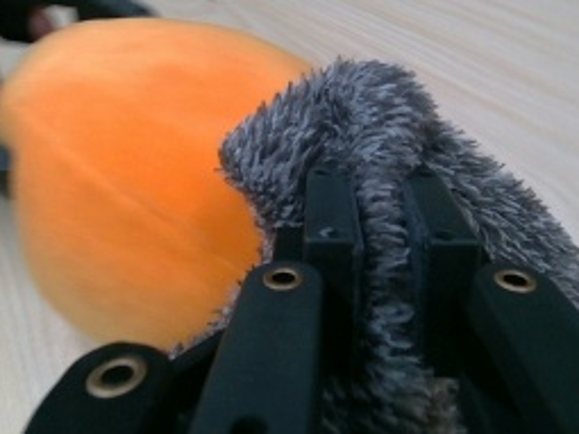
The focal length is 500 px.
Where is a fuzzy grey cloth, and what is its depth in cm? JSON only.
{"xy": [355, 121], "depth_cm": 11.3}
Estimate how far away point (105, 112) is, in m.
0.115
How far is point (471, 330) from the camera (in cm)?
7.0
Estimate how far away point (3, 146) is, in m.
0.141
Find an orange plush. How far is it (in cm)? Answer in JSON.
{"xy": [128, 94], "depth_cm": 11.9}
